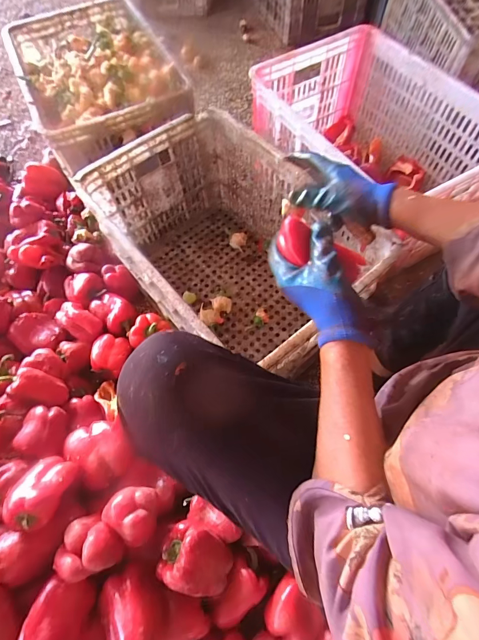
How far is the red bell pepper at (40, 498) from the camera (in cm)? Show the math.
Endpoints: (61, 457), (13, 529)
Physical size ≈ 13.6 cm
Apparent size = √((61 − 13)² + (529 − 457)²) = 87 px
Focal length ≈ 330 px
Depth = focal length × physical size / apparent size = 330 × 13.6 / 87 = 51.6 cm
